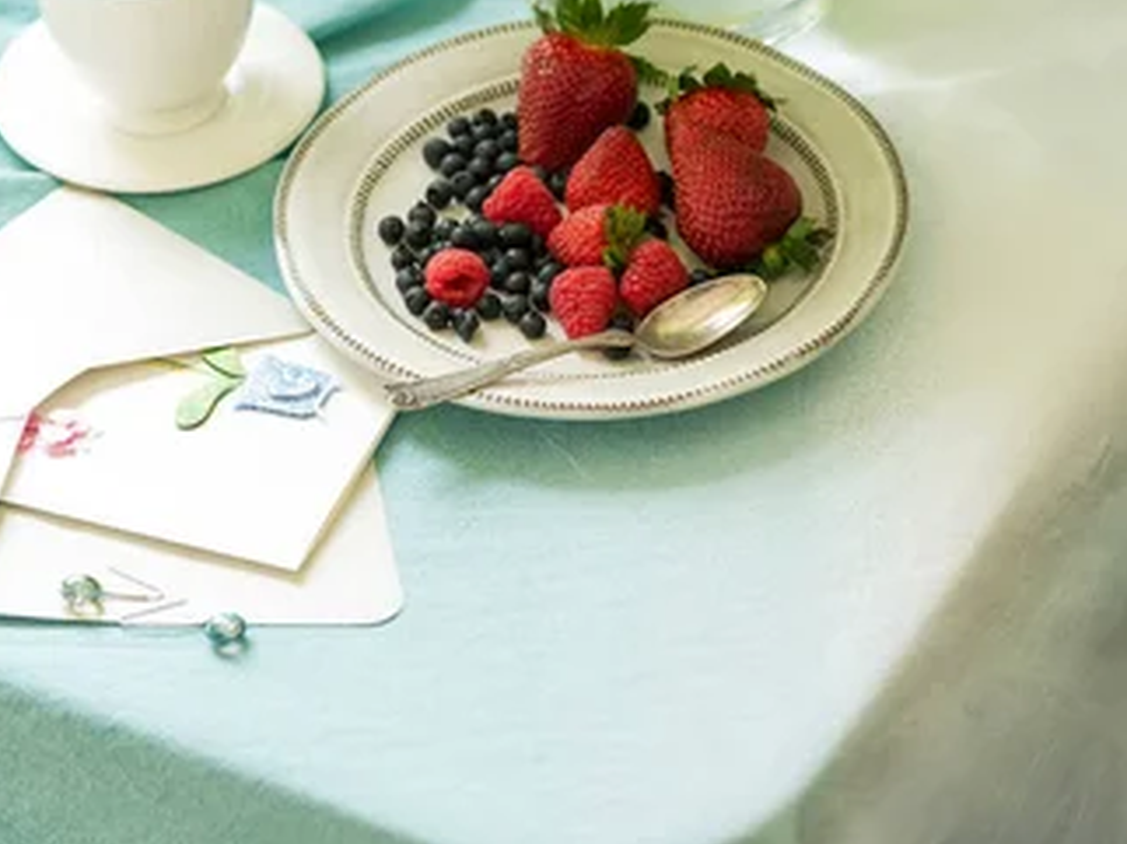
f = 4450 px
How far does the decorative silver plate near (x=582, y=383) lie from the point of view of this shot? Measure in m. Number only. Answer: 1.47
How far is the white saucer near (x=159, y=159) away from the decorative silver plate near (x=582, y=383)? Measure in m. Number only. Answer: 0.21
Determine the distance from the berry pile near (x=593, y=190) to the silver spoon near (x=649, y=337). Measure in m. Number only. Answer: 0.07
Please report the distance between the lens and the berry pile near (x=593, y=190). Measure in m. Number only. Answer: 1.53
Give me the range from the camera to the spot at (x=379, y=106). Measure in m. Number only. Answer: 1.59
